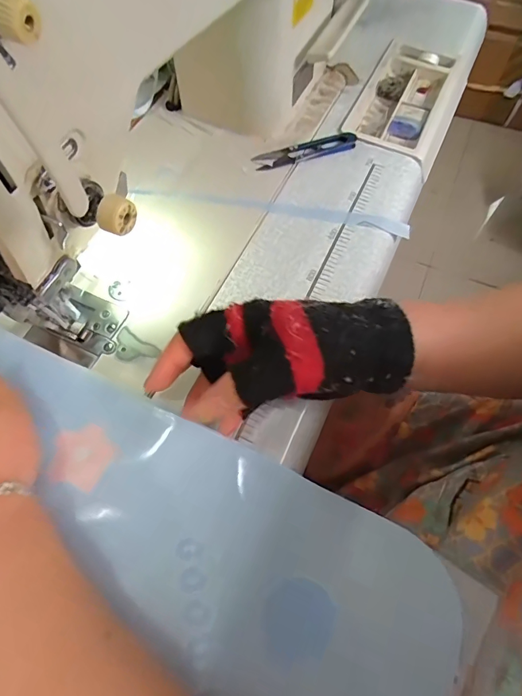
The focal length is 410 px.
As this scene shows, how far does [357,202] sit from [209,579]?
1.085 feet

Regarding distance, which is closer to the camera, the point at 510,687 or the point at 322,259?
the point at 510,687

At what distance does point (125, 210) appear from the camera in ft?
0.697

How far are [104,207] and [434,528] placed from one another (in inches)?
14.19

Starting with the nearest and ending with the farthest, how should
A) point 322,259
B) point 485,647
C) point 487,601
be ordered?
point 485,647
point 487,601
point 322,259

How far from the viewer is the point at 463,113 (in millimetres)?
1416

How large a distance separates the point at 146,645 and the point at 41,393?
0.170 metres

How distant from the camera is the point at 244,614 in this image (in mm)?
250

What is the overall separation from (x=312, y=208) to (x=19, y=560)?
13.40 inches

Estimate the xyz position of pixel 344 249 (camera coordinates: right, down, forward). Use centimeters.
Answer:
(7.4, -8.7, 36.4)

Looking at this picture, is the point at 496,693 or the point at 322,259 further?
the point at 322,259

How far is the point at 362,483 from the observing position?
17.60 inches

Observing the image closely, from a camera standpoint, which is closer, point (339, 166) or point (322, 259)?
point (322, 259)

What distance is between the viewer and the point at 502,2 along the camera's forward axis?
4.134 feet

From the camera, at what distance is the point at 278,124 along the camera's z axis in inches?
16.39

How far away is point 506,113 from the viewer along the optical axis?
1.414 metres

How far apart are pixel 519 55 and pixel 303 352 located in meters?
1.528

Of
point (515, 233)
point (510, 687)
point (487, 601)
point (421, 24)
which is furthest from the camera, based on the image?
point (515, 233)

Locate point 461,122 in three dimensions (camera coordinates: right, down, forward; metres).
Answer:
(0.703, -0.792, 1.448)

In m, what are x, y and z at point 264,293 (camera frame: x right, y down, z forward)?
(0.003, -0.046, 0.345)

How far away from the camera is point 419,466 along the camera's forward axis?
16.43 inches

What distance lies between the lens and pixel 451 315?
267 mm
